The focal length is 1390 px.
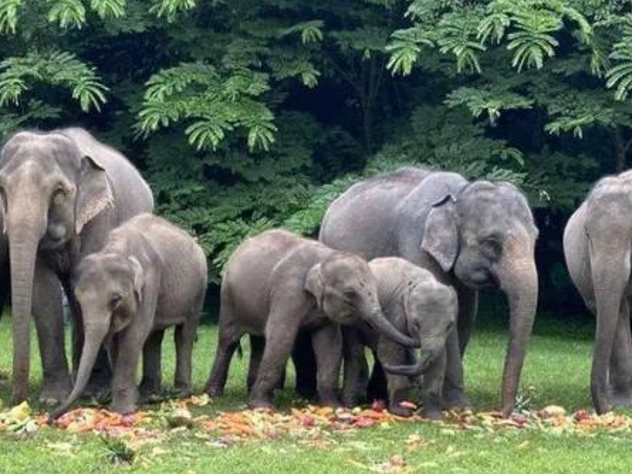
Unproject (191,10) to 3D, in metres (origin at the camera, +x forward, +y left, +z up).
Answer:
(19.53, 1.76, 3.19)

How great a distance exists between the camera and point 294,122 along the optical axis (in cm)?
1971

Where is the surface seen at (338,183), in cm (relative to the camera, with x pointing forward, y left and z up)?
(1809, -30, 69)

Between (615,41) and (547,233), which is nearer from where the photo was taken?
(615,41)

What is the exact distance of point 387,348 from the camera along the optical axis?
1003cm

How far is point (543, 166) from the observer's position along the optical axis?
18611 millimetres

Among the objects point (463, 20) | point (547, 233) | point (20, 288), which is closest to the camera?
point (20, 288)

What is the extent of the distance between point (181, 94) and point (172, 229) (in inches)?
291

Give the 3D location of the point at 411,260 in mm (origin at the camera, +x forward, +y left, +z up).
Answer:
(11150, -763, -188)

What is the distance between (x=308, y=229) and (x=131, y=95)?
411cm

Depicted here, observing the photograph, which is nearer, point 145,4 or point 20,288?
point 20,288

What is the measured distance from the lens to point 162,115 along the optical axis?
58.5 feet

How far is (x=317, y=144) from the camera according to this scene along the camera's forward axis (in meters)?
20.1

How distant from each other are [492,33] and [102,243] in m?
8.24

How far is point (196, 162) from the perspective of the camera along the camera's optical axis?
61.6 ft

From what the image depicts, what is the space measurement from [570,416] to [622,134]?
11.0m

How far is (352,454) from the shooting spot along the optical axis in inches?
310

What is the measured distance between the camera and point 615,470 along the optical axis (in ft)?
25.6

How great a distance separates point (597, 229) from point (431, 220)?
4.13 feet

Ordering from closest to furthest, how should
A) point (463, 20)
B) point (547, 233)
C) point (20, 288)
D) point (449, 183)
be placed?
point (20, 288)
point (449, 183)
point (463, 20)
point (547, 233)

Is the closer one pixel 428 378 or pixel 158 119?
pixel 428 378

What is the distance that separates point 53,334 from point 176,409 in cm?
151

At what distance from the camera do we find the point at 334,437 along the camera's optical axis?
8577 mm
